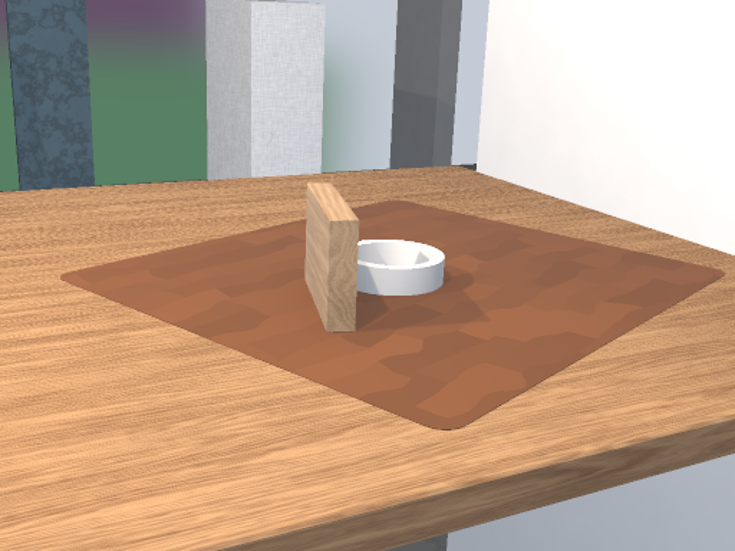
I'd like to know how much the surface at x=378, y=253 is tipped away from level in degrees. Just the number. 90
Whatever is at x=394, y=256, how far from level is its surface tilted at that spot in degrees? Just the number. 90
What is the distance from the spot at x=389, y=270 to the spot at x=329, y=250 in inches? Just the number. 4.5
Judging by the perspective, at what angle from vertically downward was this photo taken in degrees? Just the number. 73
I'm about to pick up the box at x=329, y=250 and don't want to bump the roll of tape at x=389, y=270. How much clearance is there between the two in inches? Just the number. 0.3
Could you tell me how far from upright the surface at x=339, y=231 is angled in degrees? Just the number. 0
